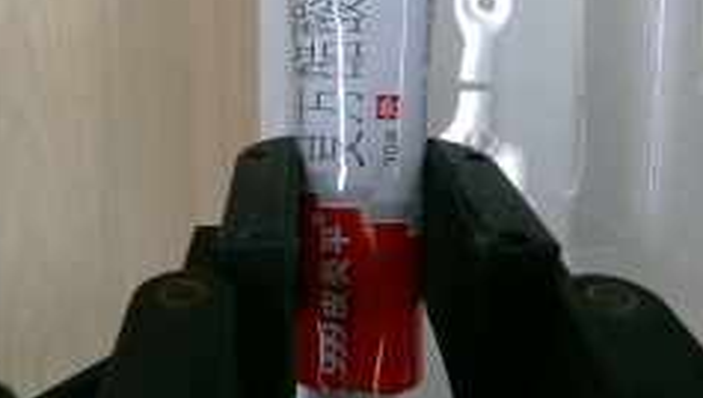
Prompt: Tell me how far into the scene the tube sits, measured from the camera.
Response: 9.4 cm

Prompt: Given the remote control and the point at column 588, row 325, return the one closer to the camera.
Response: not in frame

